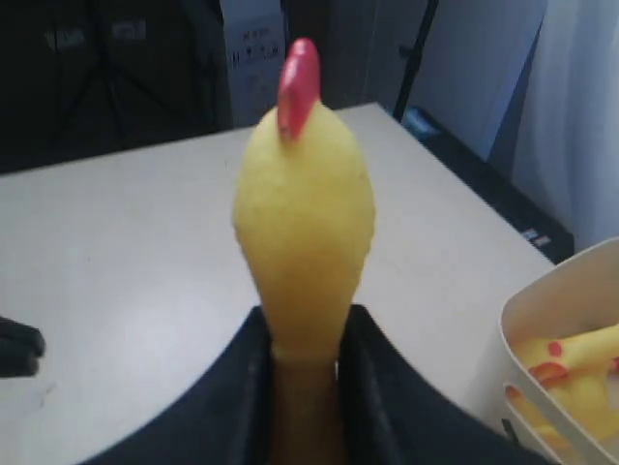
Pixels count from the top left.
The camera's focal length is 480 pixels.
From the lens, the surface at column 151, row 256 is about 0.62m away.
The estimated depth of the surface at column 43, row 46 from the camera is 1.44m.
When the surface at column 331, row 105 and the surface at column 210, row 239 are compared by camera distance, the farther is the surface at column 331, row 105.
